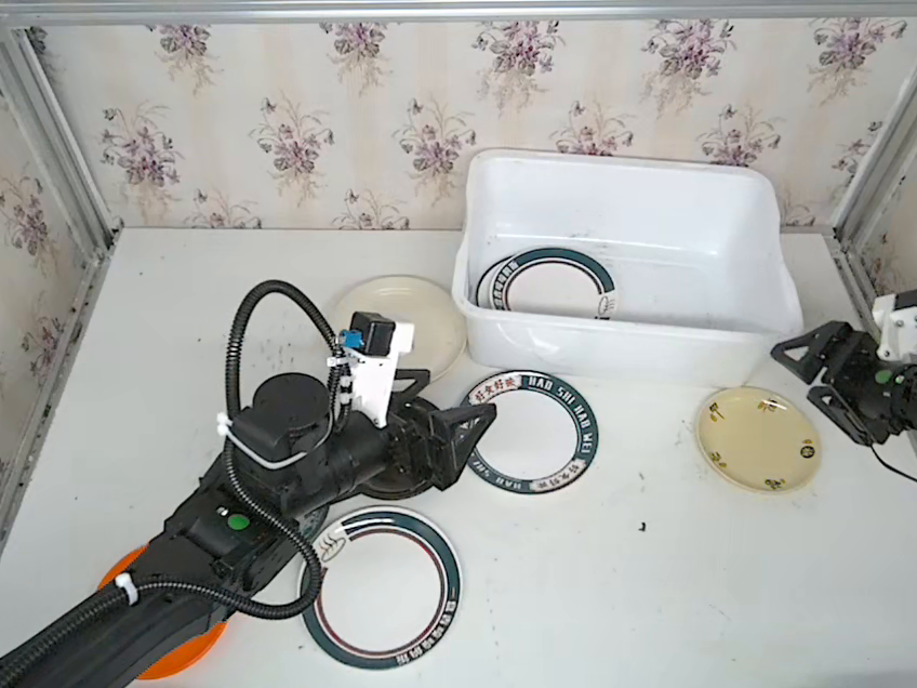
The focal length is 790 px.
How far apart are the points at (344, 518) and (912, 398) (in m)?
0.592
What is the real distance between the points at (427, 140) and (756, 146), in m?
0.498
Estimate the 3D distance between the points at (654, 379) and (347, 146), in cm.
55.8
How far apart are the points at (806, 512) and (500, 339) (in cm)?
43.1
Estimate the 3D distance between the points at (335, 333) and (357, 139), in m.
0.599
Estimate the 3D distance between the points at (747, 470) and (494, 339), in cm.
35.8
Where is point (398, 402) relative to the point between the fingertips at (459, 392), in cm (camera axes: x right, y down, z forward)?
-5.9, 1.3, 2.1
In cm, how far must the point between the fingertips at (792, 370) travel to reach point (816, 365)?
8.8
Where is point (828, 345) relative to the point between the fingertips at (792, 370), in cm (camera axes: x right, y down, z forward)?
-0.4, -3.1, -9.1
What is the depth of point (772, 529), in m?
0.950
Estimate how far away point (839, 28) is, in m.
1.054
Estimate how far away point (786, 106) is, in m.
1.149
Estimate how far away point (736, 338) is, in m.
0.961
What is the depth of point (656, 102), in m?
1.146
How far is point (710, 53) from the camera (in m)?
1.084
